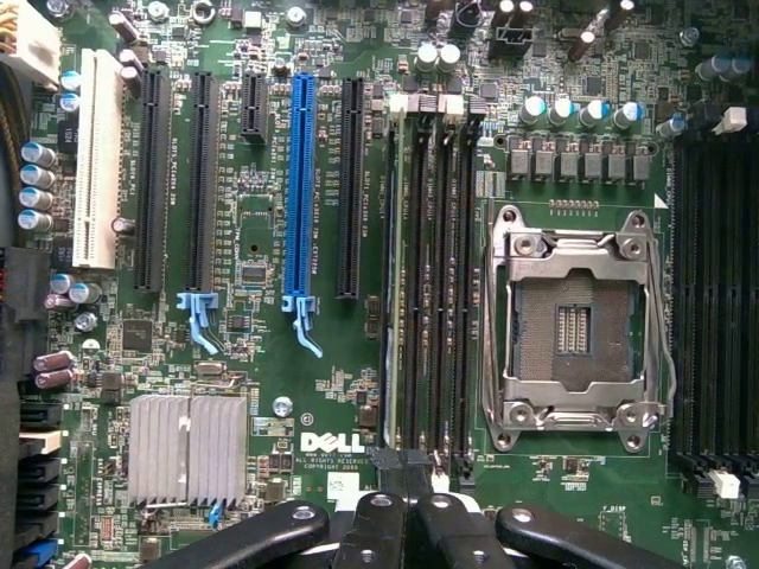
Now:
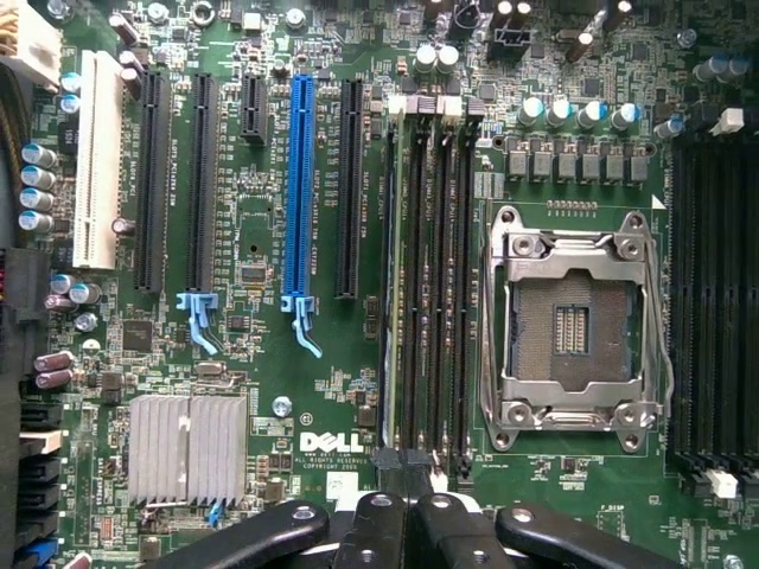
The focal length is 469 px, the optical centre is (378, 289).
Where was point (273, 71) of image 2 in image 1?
[274, 70]
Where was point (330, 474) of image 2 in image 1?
[331, 475]
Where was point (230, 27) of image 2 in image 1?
[231, 26]
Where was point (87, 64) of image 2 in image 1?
[86, 63]
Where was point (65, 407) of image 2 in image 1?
[65, 407]
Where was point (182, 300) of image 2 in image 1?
[182, 300]
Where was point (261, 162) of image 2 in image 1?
[262, 161]
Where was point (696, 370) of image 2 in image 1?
[699, 370]
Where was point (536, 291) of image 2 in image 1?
[538, 290]
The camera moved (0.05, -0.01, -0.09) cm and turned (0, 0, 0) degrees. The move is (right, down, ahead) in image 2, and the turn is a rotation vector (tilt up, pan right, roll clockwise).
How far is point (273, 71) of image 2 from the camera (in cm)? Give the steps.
Match in image 1: (274, 70)
Lens distortion: small
Without the rotation = (274, 70) rotated by (0, 0, 0) degrees = (274, 70)
Parallax in x = 274 - 273 = 1 px, too small to triangulate
Depth by eye ~ 19.8 cm
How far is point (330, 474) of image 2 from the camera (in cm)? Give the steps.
Match in image 1: (331, 475)
Lens distortion: small
Without the rotation = (331, 475) rotated by (0, 0, 0) degrees = (331, 475)
Parallax in x = 331 - 330 = 1 px, too small to triangulate
Depth by eye ~ 19.6 cm
